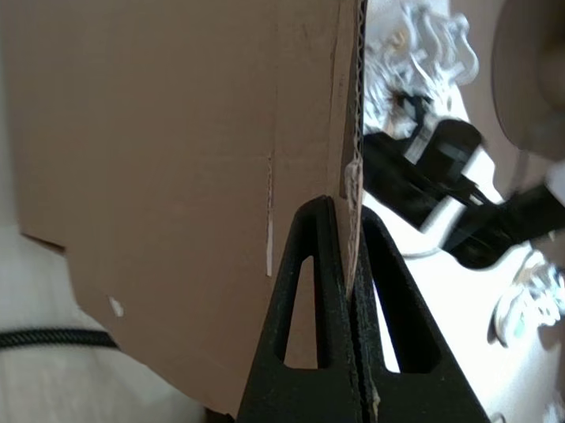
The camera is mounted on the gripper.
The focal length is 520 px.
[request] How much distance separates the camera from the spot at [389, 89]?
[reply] 0.823m
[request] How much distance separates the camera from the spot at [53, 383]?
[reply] 0.611m
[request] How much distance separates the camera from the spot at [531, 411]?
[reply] 1.563m
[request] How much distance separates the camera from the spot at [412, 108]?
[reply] 0.853m
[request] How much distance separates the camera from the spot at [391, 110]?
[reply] 0.844m
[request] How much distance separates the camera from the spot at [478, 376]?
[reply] 1.306m
